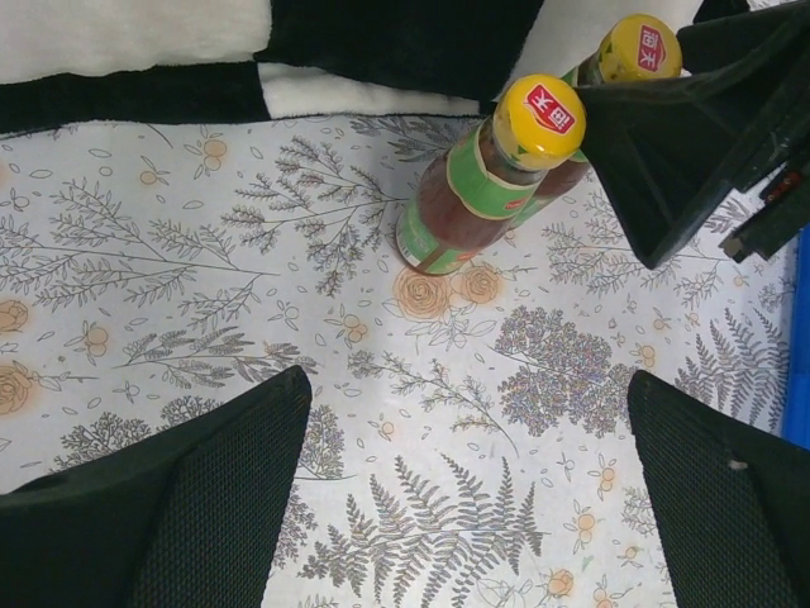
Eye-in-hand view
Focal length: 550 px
distance from fingertips to the floral cloth near column 168, row 259?
25.5 centimetres.

